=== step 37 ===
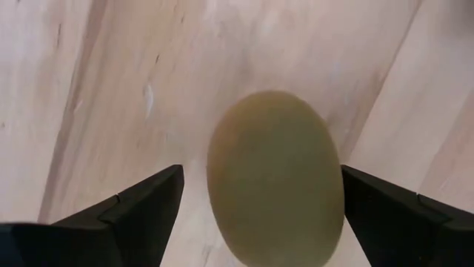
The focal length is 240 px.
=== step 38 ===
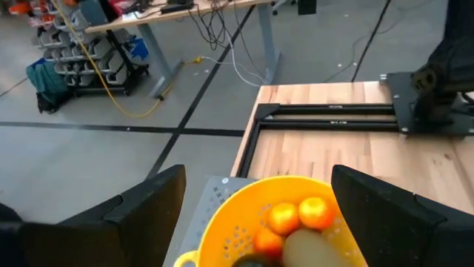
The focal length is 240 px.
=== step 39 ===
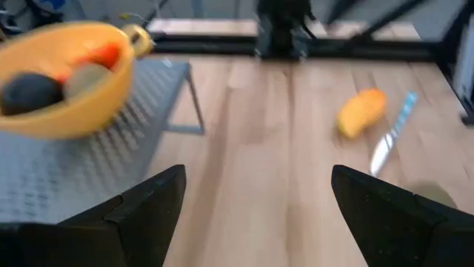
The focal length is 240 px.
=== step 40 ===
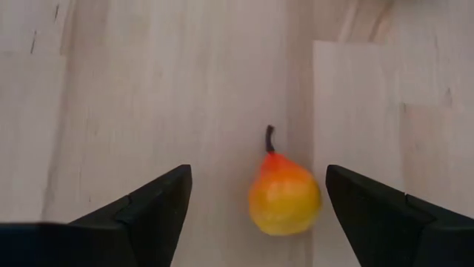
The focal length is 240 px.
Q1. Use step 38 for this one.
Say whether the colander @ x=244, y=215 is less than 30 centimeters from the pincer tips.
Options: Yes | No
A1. Yes

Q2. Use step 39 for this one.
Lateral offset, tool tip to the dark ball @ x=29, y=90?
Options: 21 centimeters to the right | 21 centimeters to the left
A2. 21 centimeters to the left

